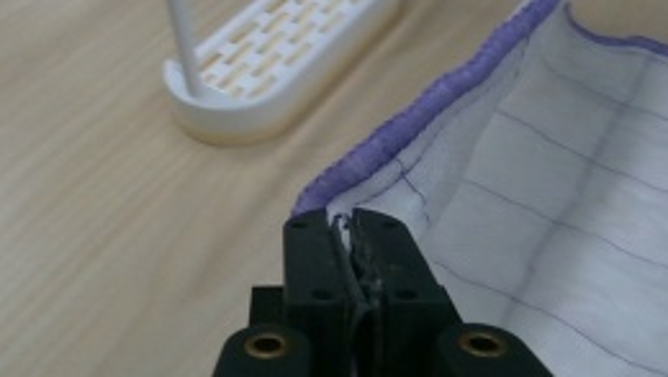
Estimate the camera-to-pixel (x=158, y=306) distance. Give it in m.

0.214 m

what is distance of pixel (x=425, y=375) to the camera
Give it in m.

0.077 m

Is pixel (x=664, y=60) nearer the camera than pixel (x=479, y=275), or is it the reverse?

Pixel (x=479, y=275)

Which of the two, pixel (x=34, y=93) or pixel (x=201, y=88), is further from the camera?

Pixel (x=34, y=93)

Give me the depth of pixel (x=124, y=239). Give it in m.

0.234 m

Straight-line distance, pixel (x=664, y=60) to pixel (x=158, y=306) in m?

0.280 m

